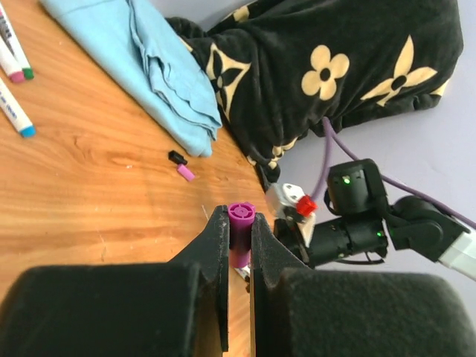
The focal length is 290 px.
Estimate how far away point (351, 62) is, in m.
0.598
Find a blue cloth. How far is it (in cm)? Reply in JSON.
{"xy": [126, 35], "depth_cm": 41.9}
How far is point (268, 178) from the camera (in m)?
0.796
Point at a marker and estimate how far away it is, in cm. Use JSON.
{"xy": [17, 117], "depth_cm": 25.0}
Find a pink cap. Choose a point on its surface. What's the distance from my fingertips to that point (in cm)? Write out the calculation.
Where the fingertips would meet: pixel (241, 217), depth: about 14.9 cm
Pink cap: pixel (184, 171), depth: about 45.3 cm
Ahead = object depth - fingertip depth = 45.3 - 14.9 = 30.4 cm
Right of the fingertips: about -9.0 cm
Down from the fingertips: about -3.4 cm
Total distance = sqrt(ahead^2 + right^2 + down^2) = sqrt(30.4^2 + (-9.0)^2 + (-3.4)^2) = 31.9 cm
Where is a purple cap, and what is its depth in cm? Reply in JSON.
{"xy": [242, 213], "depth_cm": 12.8}
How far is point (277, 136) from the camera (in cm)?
69.4
